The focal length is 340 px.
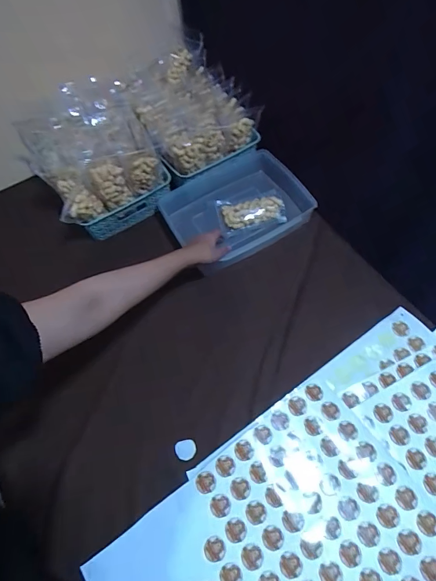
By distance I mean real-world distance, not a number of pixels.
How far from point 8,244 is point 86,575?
2.863 feet

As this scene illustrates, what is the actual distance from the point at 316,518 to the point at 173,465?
252mm

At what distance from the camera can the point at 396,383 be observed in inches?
23.49

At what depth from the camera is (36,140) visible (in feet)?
2.527

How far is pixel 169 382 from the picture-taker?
0.629 m

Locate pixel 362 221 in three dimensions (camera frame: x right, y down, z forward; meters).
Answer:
(0.309, -0.147, 0.732)

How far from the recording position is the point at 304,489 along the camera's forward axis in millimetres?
530

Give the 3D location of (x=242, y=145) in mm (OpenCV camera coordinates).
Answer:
(56, -336, 794)

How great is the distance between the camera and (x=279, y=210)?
767mm

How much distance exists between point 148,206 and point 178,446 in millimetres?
505

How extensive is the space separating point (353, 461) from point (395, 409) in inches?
4.63

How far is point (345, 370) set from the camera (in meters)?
0.618

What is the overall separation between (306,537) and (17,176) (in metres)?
0.956

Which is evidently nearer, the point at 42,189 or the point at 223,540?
the point at 223,540

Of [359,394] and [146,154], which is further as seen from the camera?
[146,154]

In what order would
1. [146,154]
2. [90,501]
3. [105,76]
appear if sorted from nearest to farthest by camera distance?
[90,501], [146,154], [105,76]

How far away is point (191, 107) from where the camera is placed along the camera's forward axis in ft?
2.545

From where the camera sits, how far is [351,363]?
623mm

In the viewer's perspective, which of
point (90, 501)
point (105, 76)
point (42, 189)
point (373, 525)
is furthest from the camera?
point (42, 189)

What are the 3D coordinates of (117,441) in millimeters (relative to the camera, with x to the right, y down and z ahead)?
(-182, 274, 619)

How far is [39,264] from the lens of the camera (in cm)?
107.2

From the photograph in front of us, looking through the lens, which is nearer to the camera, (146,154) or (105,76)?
(146,154)

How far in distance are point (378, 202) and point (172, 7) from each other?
0.530m
